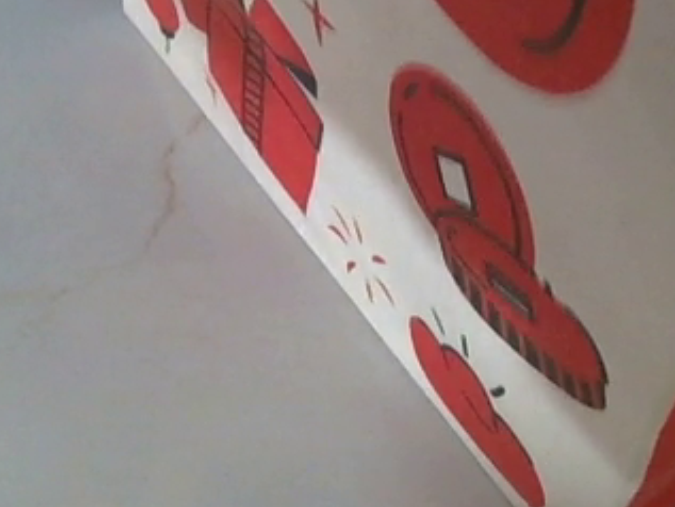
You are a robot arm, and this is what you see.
What's the depth of the spot at (118,15) in this frame (inches)? Tell me briefly.
=> It's about 10.3 inches away.
From the spot at (307,292), how far is the spot at (18,58) (inches)? Tell me briefly.
=> Best guess: 5.2 inches.
In this picture, how far from the camera is the spot at (392,431) (inches)? Tell me briefly.
=> Close to 6.8 inches.
